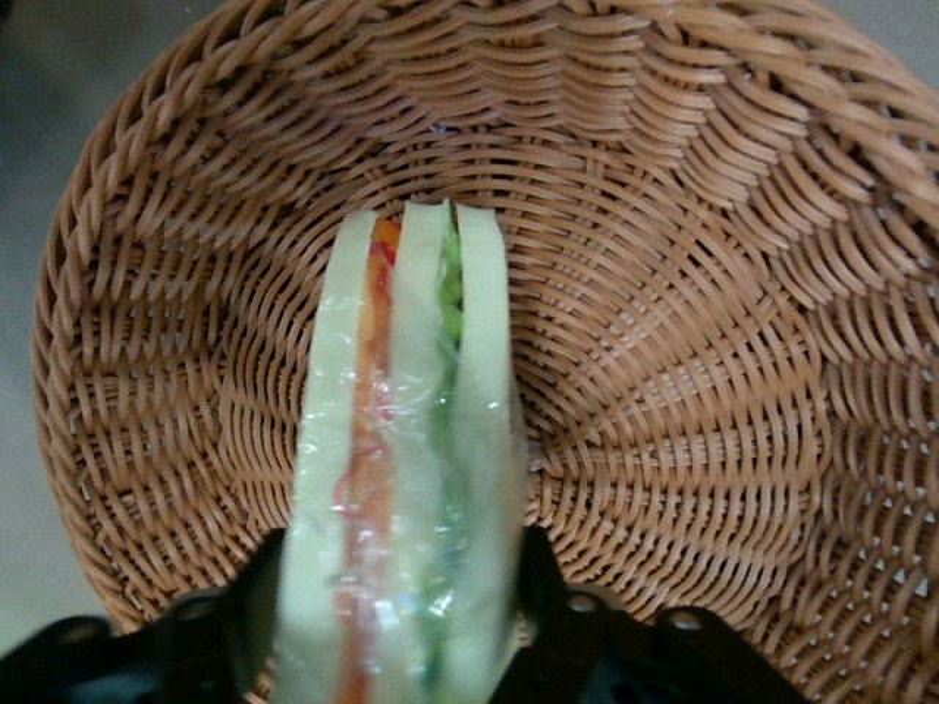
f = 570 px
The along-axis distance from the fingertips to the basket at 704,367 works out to 19 millimeters.
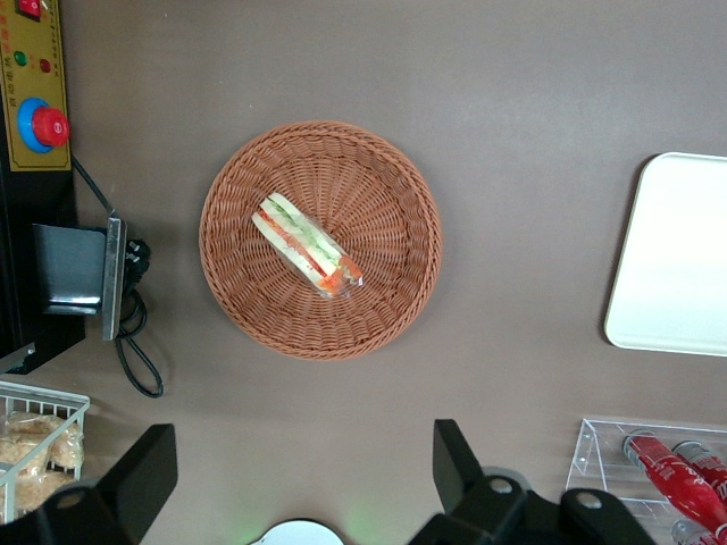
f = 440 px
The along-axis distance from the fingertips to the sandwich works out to 333 millimeters.
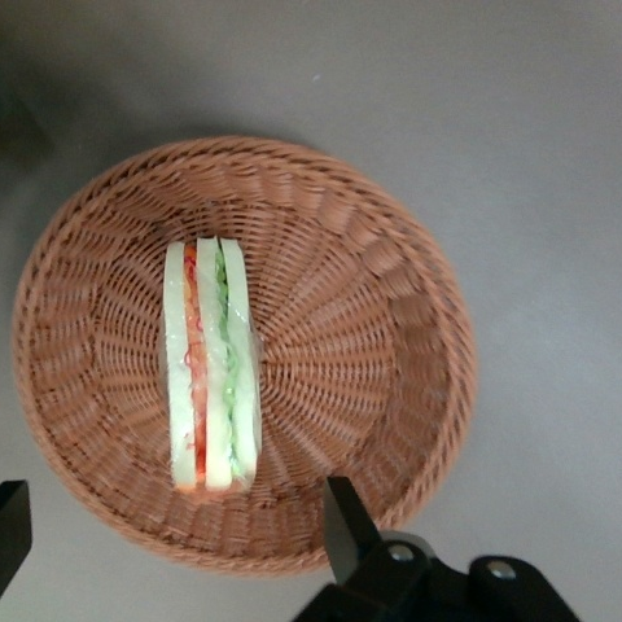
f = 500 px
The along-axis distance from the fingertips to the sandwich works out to 113 millimeters.
